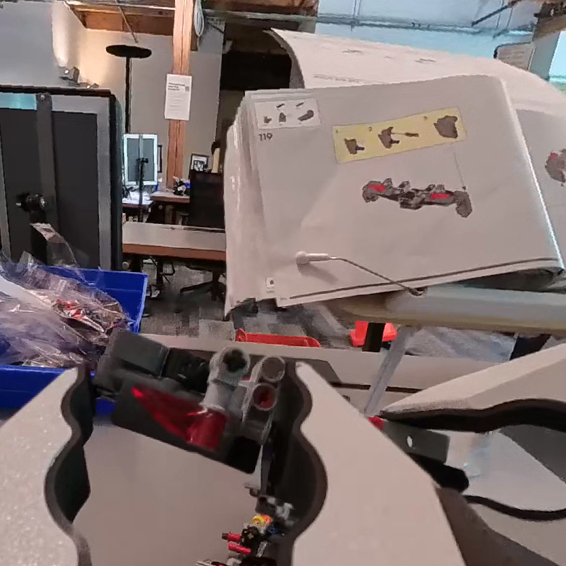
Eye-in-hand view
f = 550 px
Query: Please tell me whether the open instruction booklet near (x=417, y=197) or point (x=562, y=436) is farther from the camera.
Result: point (x=562, y=436)
Query: Check which of point (x=302, y=202) and point (x=117, y=283) is farther from the camera.
Result: point (x=117, y=283)
Query: How much more distant than point (x=488, y=184) is point (x=305, y=62)? Report lengths in cm. Just the number.
Result: 11.2
Query: Along the viewing direction, how far away is point (x=195, y=434)? Report lengths in cm. Just the number.
Result: 11.8
Query: How far is point (x=429, y=431) from me, looking through this camera? Report lengths in cm. Just the number.
Result: 16.4
Query: How far apart, point to point, are the open instruction booklet near (x=417, y=197) and point (x=562, y=436)? Report lengths in cm. Just the number.
Result: 38.0
